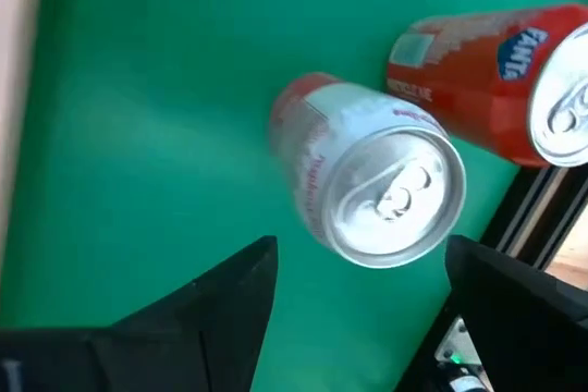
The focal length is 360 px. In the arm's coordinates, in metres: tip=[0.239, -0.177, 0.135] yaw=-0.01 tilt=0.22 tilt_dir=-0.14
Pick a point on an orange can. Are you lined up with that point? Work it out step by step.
Orange can: pixel (535, 88)
Where the gripper would land: (356, 231)
Error right in the image ≈ 0.068 m
Error up in the image ≈ 0.047 m
Image right, in the arm's axes = (cos(yaw), sin(yaw)) = (cos(-0.01), sin(-0.01)) = (1.000, -0.010)
Image up, in the arm's axes = (-sin(yaw), cos(yaw)) = (0.010, 1.000)
Move = error right × image right + error up × image up = 0.068 × (1.000, -0.010) + 0.047 × (0.010, 1.000) = (0.068, 0.046) m
New position = tip + move = (0.239, -0.177) + (0.068, 0.046) = (0.307, -0.131) m
Distance to move = √(0.068² + 0.046²) = 0.082 m
Lined up (within 0.02 m)? 0.082 ≥ 0.02, so no
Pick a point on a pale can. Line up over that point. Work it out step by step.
Pale can: pixel (370, 186)
Where the gripper would land: (356, 231)
Error right in the image ≈ 0.004 m
Error up in the image ≈ 0.017 m
Image right, in the arm's axes = (cos(yaw), sin(yaw)) = (cos(-0.01), sin(-0.01)) = (1.000, -0.010)
Image up, in the arm's axes = (-sin(yaw), cos(yaw)) = (0.010, 1.000)
Move = error right × image right + error up × image up = 0.004 × (1.000, -0.010) + 0.017 × (0.010, 1.000) = (0.004, 0.017) m
New position = tip + move = (0.239, -0.177) + (0.004, 0.017) = (0.243, -0.160) m
Distance to move = √(0.004² + 0.017²) = 0.017 m
Lined up to begin with (within 0.02 m)? 0.017 < 0.02, so yes
